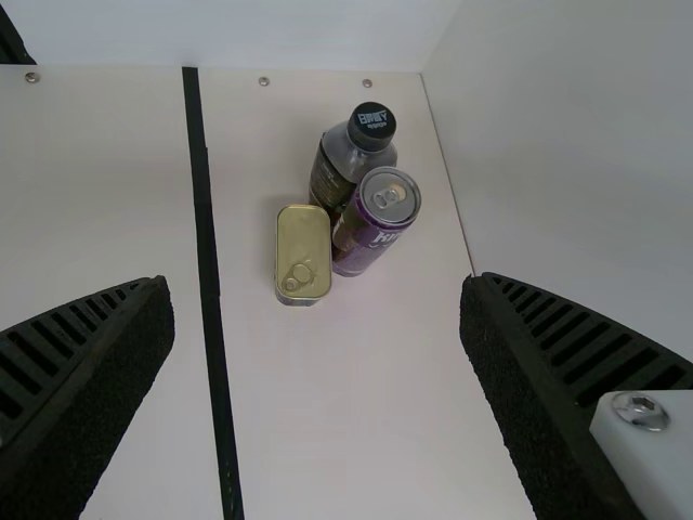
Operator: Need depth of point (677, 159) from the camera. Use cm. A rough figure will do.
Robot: 29 cm
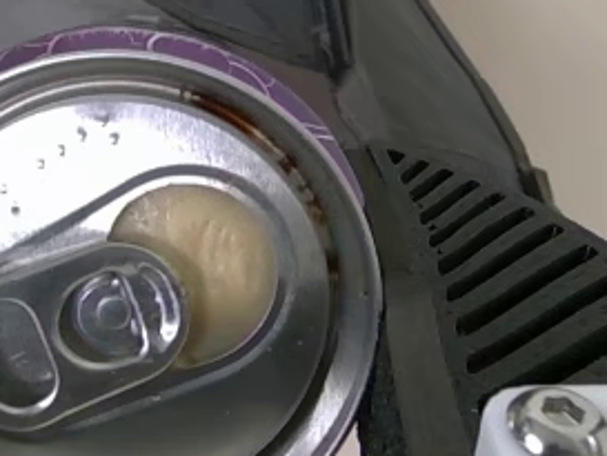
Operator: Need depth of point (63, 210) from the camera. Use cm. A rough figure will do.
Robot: 9 cm
